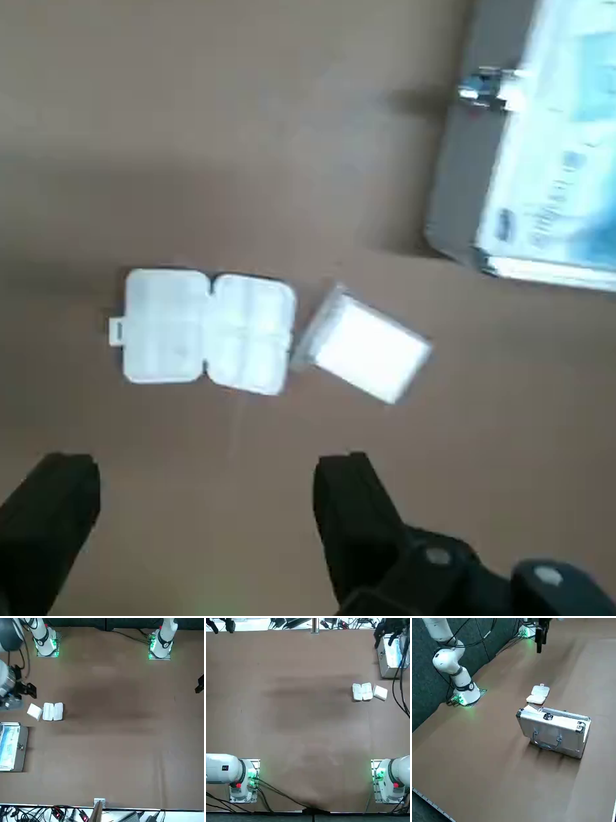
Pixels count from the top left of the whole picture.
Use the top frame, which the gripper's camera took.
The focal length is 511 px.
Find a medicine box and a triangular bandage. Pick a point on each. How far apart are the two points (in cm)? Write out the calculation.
Medicine box: pixel (164, 330), depth ~ 48.4 cm
Triangular bandage: pixel (373, 349), depth ~ 49.3 cm
Difference in the image plane ~ 20.2 cm
Depth difference = 49.3 - 48.4 = 0.9 cm
Straight-line distance = sqrt(difference in the image plane**2 + depth difference**2) = sqrt(20.2**2 + 0.9**2) = 20.2 cm
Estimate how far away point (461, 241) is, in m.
0.392
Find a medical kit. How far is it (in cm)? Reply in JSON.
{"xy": [566, 156], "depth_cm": 37.0}
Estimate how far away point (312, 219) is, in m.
0.471
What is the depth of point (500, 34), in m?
0.363
